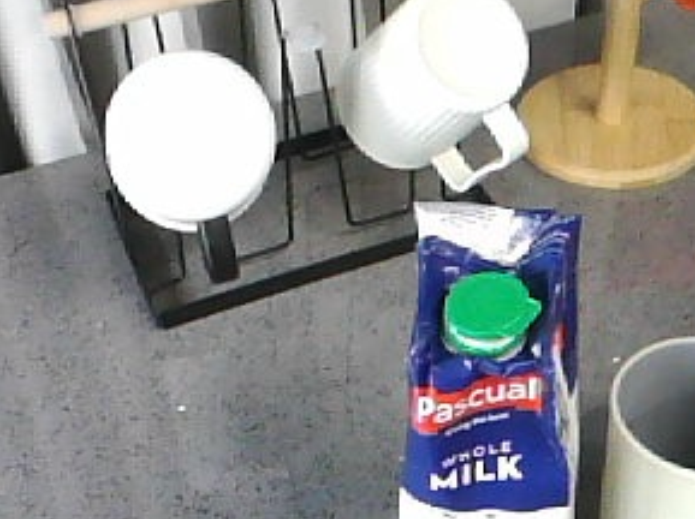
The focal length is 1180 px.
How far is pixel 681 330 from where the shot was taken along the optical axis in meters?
0.676

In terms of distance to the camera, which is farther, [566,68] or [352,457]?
[566,68]

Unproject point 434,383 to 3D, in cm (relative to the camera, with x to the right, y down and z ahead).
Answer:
(3.1, 4.5, 42.6)

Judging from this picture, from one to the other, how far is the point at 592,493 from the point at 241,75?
0.912 ft

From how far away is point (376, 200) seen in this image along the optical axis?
0.768 metres

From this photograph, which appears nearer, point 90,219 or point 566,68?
point 90,219

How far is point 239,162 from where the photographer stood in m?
0.610

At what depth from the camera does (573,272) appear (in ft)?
1.464

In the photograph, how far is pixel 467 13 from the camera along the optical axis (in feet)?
2.088

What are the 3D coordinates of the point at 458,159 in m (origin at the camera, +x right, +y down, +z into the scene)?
(0.066, -0.059, 0.700)

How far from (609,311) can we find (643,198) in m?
0.108

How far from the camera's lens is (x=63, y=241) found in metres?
0.767

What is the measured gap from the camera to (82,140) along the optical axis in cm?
83.9

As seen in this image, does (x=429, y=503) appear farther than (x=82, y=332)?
No

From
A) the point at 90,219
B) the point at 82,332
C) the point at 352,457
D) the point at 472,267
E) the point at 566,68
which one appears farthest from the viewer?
the point at 566,68

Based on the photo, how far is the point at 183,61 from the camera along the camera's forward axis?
0.605 meters

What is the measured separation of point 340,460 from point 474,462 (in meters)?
0.184

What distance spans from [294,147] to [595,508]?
0.341 m

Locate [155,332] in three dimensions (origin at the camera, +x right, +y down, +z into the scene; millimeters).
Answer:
(-114, 44, 699)

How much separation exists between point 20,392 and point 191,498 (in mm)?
130

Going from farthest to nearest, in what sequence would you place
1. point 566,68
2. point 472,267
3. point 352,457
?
1. point 566,68
2. point 352,457
3. point 472,267

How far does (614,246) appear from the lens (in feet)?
2.418

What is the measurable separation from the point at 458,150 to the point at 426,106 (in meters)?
0.085
